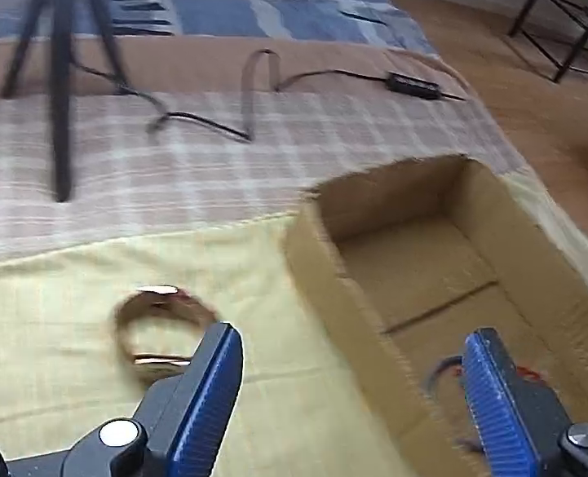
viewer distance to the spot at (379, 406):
28.0 centimetres
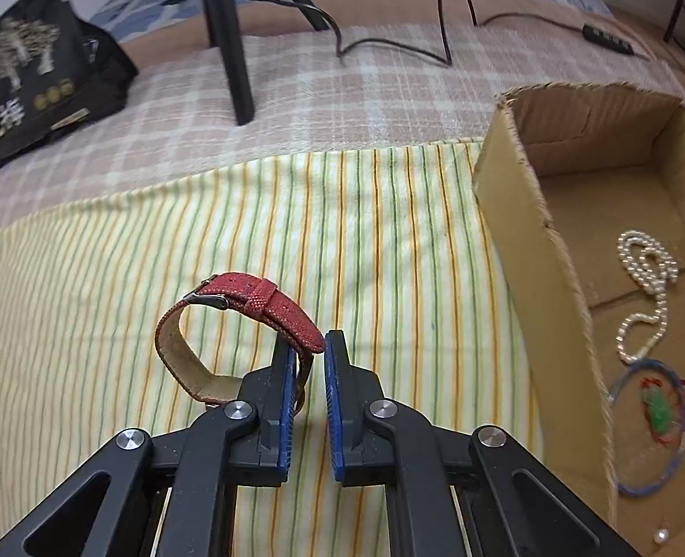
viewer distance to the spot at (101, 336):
16.3 centimetres
